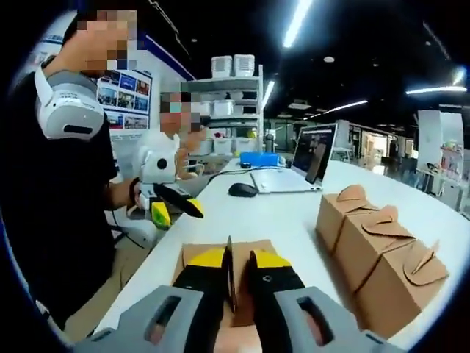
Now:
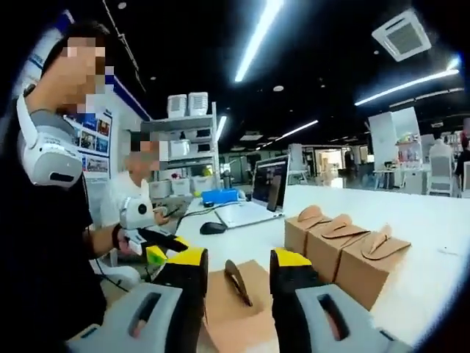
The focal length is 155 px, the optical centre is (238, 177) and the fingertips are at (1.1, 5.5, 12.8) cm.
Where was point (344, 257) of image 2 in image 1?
[382, 266]
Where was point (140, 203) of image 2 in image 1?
[160, 157]
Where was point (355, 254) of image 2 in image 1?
[396, 267]
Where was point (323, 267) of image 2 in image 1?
[355, 269]
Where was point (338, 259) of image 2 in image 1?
[373, 265]
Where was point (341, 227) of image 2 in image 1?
[386, 222]
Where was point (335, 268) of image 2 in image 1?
[366, 276]
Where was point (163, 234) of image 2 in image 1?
[179, 193]
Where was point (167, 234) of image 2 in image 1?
[184, 193]
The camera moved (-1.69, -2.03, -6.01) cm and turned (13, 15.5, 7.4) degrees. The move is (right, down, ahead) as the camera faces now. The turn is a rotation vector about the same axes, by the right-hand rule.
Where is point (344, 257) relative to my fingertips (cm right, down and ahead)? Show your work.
Match in image 1: (382, 266)
Lens distortion: too large to triangulate
Depth ≈ 16.7 cm
Right of the camera ≈ 15.7 cm
Down from the camera ≈ 11.8 cm
From the fingertips = (right, down, depth) - fingertips = (15.7, 11.8, 16.7) - (1.1, 5.5, 12.8) = (14.6, 6.3, 3.9) cm
If I closed now, would that point be between the fingertips? no
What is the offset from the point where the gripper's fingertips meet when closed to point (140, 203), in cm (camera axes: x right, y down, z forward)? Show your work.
Match in image 1: (160, 157)
Lens distortion: too large to triangulate
Depth ≈ 28.0 cm
Right of the camera ≈ -20.9 cm
Down from the camera ≈ 5.5 cm
From the fingertips = (right, down, depth) - fingertips = (-20.9, 5.5, 28.0) - (1.1, 5.5, 12.8) = (-22.0, 0.0, 15.2) cm
If I closed now, would that point be between the fingertips? no
